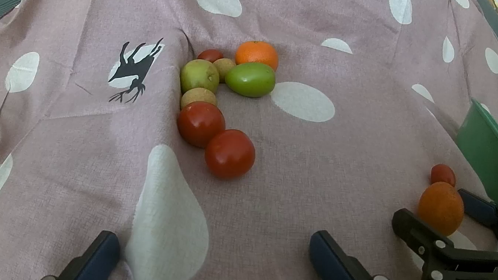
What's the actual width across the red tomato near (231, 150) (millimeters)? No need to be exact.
28 millimeters
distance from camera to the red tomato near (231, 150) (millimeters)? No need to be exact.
123 millimeters
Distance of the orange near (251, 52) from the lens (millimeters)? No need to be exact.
200 millimeters
